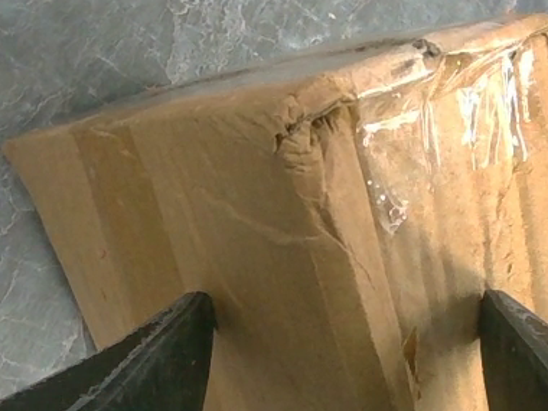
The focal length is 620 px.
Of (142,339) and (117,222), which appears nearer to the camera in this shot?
(142,339)

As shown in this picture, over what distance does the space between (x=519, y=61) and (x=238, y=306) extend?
0.281 ft

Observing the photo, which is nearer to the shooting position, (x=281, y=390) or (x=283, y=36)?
(x=281, y=390)

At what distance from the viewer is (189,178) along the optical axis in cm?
13.4

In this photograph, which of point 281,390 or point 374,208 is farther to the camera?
point 281,390

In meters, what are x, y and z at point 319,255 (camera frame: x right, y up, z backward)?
(0.008, -0.009, -0.109)

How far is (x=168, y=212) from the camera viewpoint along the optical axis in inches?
5.90

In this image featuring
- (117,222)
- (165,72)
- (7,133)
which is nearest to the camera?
(117,222)

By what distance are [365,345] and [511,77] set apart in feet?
0.234

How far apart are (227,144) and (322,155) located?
0.071 feet

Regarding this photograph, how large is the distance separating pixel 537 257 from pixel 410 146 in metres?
0.059

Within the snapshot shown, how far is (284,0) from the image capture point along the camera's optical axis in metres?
0.329

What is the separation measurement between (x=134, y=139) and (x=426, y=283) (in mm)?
75

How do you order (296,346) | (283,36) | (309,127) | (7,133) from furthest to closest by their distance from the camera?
(283,36) > (7,133) > (296,346) > (309,127)

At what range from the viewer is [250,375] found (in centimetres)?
14.6

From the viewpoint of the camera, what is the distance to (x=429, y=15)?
0.395m

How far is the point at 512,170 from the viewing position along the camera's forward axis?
0.142 m

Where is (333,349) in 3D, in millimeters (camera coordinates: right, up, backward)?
(11, -27, -116)

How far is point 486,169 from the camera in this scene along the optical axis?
135 millimetres

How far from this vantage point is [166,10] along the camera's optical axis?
0.291 m

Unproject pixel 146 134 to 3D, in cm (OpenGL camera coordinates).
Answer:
(-2.8, 1.6, -14.4)

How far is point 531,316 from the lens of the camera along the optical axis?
11.5 centimetres

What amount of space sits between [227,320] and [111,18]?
0.177 metres
